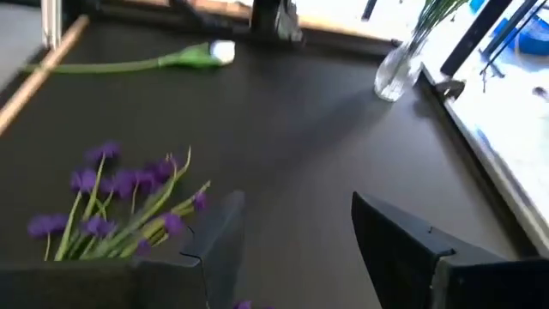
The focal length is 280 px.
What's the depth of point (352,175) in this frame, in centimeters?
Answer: approximately 41.9 cm
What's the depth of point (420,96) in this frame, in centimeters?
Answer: approximately 58.9 cm
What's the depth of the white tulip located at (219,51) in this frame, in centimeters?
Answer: approximately 50.7 cm
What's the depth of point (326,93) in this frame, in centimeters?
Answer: approximately 53.3 cm
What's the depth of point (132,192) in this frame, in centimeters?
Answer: approximately 32.9 cm
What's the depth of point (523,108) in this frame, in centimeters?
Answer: approximately 240.4 cm
